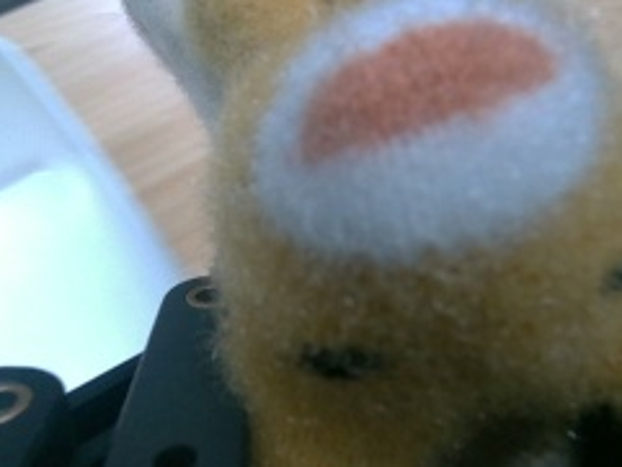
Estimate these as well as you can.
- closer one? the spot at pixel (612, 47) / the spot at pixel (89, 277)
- Going with the spot at pixel (89, 277).
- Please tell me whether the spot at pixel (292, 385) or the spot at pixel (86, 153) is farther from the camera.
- That's the spot at pixel (86, 153).
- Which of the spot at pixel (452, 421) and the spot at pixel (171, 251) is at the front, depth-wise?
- Looks like the spot at pixel (452, 421).
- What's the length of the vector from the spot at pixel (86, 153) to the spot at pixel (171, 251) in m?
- The distance is about 0.068 m.
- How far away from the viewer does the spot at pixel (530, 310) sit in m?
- I'd say 0.055 m.
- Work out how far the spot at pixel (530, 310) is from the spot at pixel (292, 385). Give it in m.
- About 0.026 m, straight-line.
